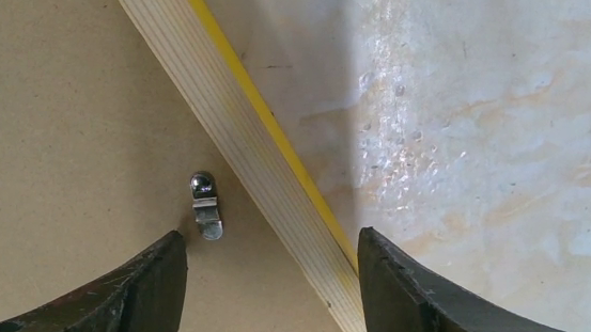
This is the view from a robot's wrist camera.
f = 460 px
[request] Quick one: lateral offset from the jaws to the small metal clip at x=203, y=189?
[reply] 2.2 cm left
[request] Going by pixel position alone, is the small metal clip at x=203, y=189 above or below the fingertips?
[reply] above
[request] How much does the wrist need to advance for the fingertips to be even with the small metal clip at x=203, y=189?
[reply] 1.2 cm
